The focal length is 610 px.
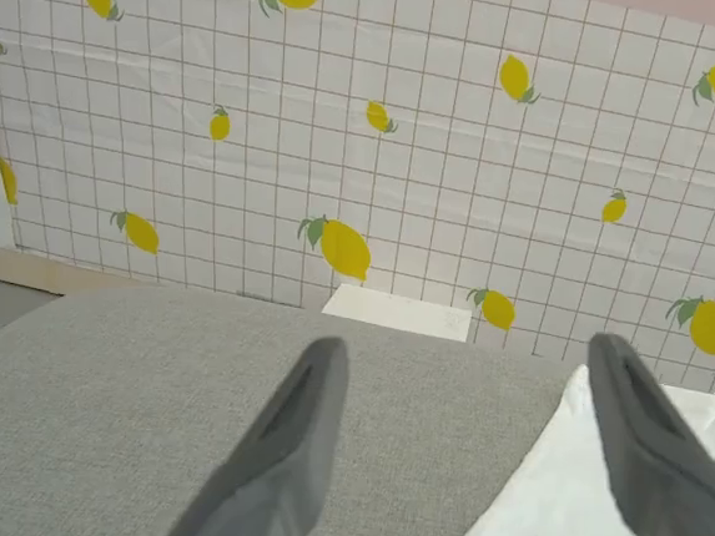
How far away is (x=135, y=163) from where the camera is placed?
0.996 metres

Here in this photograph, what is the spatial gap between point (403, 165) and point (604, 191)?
284mm

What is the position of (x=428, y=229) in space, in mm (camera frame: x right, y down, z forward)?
(105, -58, 914)

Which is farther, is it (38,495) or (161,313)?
(161,313)

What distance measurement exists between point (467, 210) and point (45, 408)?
2.132 feet

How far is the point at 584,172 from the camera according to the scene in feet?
2.704

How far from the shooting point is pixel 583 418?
0.363 metres

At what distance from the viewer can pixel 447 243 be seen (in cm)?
91.4

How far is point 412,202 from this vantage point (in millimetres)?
906

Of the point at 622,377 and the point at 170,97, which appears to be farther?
the point at 170,97

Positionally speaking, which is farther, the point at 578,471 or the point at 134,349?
the point at 134,349

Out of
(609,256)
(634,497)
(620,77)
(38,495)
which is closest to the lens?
(634,497)

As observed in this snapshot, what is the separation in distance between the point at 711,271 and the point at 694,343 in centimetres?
11.9

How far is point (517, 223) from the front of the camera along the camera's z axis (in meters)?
0.875

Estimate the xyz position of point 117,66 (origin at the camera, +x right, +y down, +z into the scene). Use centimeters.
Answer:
(-33.7, -28.6, 94.1)

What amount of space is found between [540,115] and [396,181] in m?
0.222

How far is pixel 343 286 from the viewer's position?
0.975m

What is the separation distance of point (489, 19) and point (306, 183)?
34.3 cm

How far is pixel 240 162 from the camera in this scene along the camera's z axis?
950 millimetres

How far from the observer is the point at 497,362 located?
16.87 inches

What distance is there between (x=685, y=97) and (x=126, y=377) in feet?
2.399

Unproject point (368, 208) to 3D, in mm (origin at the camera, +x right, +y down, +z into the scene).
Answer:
(17, -88, 926)

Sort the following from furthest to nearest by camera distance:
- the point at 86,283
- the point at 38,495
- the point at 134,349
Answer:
the point at 86,283 → the point at 134,349 → the point at 38,495
